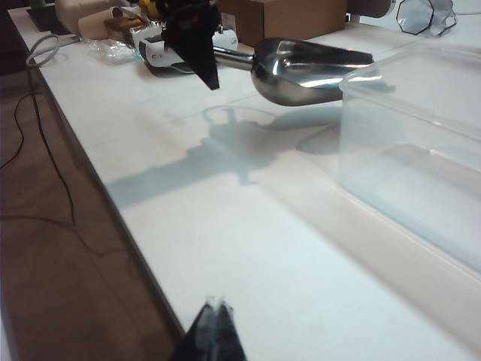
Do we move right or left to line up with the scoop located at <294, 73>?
Looks like right.

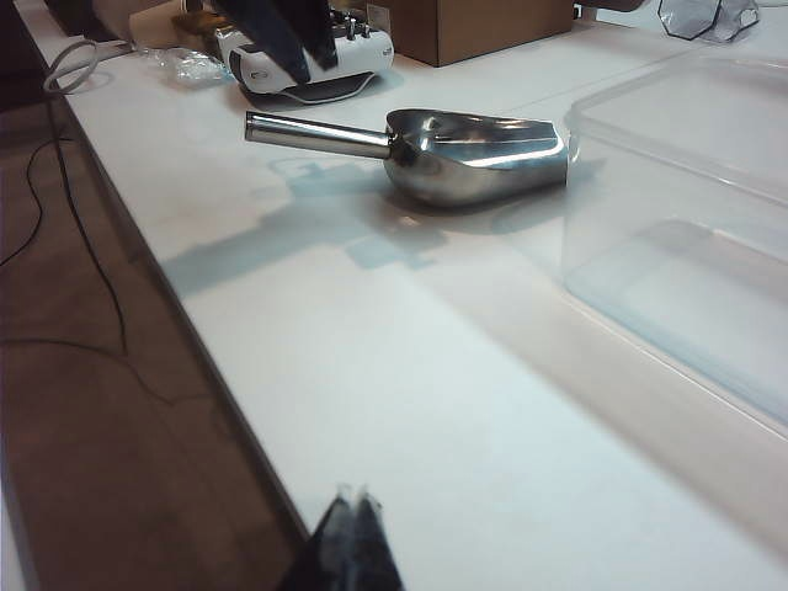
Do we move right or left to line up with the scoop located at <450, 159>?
Looks like right.

